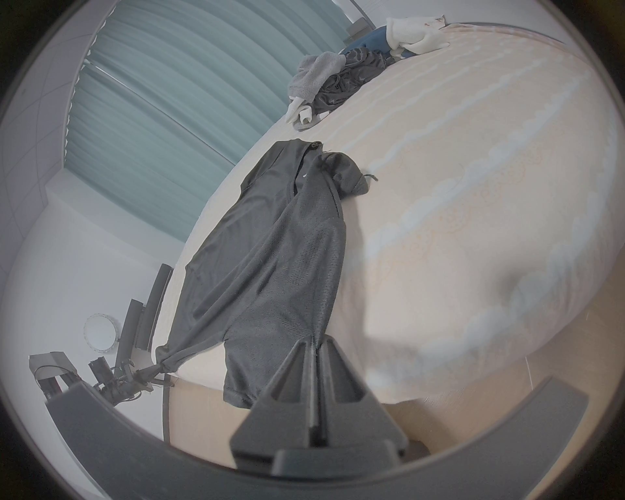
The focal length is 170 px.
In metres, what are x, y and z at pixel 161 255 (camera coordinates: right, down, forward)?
(-2.184, 0.073, 1.945)

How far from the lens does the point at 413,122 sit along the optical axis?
0.445ft

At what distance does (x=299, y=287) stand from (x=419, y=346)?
8.3cm

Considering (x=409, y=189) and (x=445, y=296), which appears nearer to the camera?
(x=445, y=296)

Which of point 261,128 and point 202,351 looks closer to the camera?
point 202,351

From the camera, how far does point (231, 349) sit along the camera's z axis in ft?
0.475

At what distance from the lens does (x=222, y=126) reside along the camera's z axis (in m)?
1.254

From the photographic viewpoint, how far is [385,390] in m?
0.071

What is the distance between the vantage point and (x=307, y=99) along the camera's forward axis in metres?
0.288

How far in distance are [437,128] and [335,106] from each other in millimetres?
301

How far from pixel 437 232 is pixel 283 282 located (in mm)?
114

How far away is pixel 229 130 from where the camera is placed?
1.296 m

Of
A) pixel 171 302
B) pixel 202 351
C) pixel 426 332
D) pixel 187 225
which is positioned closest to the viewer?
pixel 426 332

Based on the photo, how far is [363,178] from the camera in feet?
0.454

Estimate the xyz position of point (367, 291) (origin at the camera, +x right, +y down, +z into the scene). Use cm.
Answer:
(3.5, 2.6, 10.1)

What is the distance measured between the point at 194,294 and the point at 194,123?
1.766m

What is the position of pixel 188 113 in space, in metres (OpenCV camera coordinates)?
(-1.148, -1.270, 1.078)

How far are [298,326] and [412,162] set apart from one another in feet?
0.512

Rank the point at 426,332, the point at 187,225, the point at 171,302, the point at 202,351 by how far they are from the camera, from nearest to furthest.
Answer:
the point at 426,332, the point at 202,351, the point at 171,302, the point at 187,225

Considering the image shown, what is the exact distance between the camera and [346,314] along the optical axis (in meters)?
0.103

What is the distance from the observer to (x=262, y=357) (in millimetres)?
121

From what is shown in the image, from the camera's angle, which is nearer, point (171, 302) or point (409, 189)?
point (409, 189)

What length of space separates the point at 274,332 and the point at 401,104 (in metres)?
0.301
